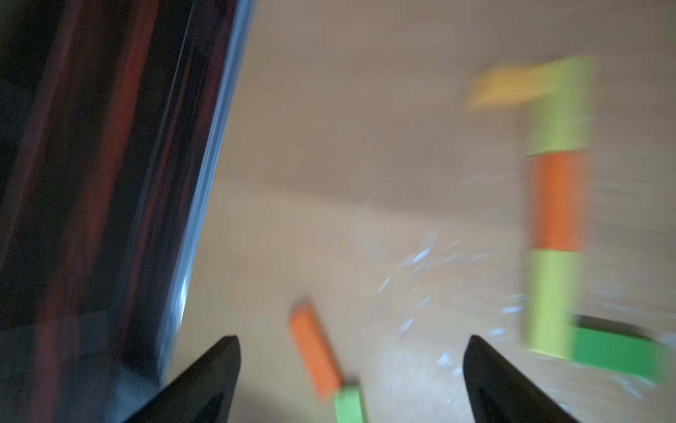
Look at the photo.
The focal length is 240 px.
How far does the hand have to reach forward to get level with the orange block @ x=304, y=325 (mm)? 127 mm.
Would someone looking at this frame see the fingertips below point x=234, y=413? No.
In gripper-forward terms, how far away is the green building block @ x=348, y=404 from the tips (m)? 0.078 m.
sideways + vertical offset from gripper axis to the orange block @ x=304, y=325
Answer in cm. Left: 4.8 cm, down: 14.1 cm.
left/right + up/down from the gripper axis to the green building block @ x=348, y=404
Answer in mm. Right: 3 mm, down: 197 mm.
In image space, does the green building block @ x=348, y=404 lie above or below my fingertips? Below.
